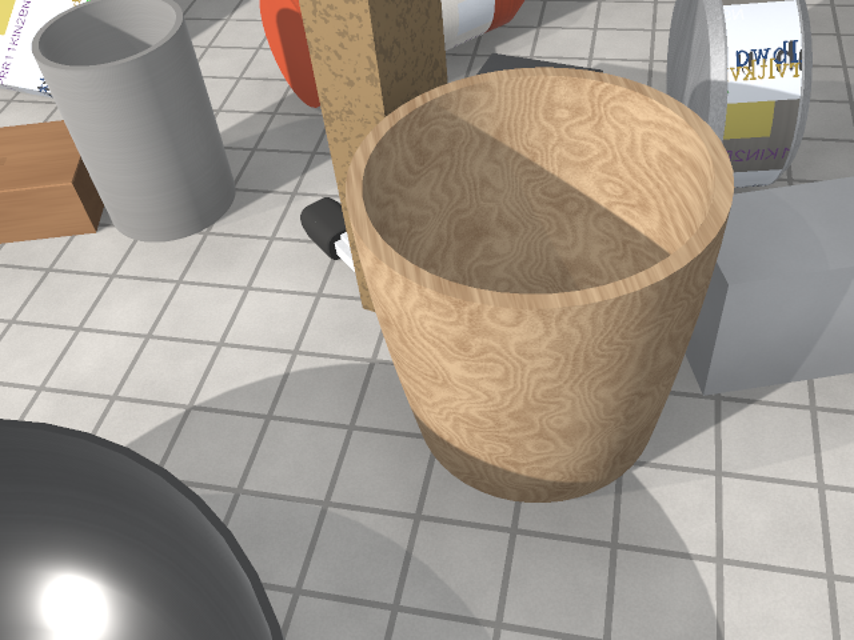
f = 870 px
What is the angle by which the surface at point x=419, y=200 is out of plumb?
Roughly 5°.

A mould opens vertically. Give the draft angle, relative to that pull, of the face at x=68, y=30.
Roughly 0°.

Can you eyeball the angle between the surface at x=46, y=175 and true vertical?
Roughly 90°.

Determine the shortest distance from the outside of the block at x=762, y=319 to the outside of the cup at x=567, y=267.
Roughly 0.009 m.

